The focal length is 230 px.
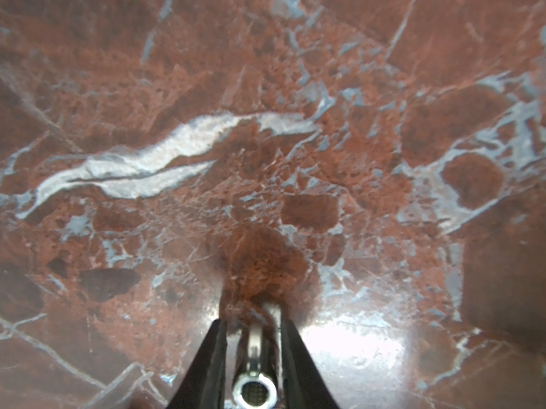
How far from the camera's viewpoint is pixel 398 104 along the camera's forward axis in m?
0.077

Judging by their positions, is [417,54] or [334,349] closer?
[417,54]

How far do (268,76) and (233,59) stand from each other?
12mm

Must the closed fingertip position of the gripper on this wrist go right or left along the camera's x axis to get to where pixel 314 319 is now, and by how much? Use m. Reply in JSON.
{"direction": "right", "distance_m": 0.025}

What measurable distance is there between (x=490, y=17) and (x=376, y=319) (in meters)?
0.100

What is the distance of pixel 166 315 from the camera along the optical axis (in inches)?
3.82

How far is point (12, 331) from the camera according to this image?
101 mm

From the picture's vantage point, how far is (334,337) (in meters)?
0.098

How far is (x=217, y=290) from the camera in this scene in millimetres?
94

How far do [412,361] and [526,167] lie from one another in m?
0.078

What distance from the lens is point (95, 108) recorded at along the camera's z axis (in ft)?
0.257

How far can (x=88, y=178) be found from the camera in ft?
0.276

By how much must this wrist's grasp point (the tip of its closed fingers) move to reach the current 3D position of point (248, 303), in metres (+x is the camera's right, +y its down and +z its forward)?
(-0.002, -0.012, 0.001)

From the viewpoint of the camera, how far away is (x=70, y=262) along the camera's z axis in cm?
9.2

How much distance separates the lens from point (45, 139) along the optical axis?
0.081 m

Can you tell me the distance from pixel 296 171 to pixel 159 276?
2.70 inches

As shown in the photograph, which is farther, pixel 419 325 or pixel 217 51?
pixel 419 325

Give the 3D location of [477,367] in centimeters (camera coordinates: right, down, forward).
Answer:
(8.2, 6.2, 9.9)

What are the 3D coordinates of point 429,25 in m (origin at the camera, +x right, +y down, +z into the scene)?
(0.046, -0.050, 0.072)

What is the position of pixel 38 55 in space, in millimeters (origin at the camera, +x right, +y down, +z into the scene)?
(-83, -49, 74)

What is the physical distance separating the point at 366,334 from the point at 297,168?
7.0 centimetres

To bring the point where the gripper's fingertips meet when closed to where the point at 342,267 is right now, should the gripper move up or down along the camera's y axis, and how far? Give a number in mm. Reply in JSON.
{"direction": "up", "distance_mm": 28}

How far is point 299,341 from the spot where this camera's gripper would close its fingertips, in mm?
22

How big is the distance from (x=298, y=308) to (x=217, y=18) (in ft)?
0.334

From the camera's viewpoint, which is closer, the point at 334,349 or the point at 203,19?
the point at 203,19
